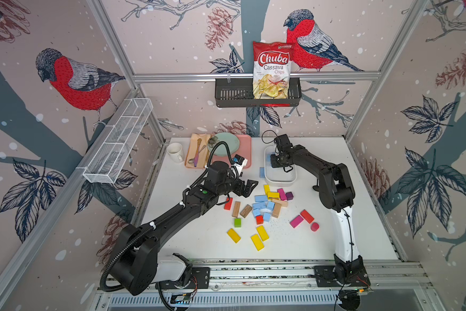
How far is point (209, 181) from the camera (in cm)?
63.7
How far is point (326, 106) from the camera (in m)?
1.104
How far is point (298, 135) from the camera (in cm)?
127.3
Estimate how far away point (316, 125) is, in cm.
121.0
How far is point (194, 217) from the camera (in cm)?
55.9
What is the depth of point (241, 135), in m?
1.232
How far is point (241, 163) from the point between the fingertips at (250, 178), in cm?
12.1
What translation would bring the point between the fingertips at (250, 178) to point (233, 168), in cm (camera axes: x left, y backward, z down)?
6.4, 11.6, -5.2
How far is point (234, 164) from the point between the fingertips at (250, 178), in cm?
15.1
